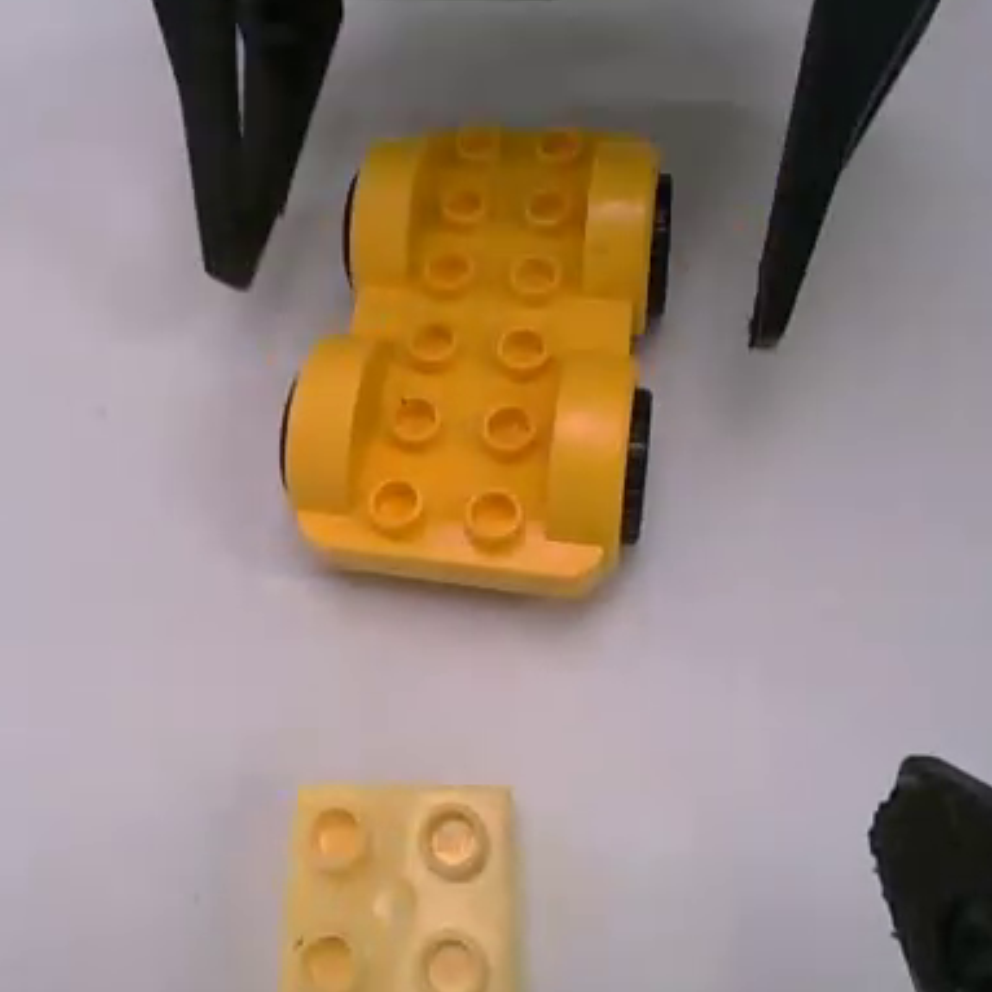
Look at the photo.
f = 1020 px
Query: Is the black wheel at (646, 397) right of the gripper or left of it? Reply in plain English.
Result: For the black wheel at (646, 397), it's right.
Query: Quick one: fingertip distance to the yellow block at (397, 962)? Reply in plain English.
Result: Approximately 5cm.
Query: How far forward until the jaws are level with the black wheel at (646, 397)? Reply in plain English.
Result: Around 8cm to go.
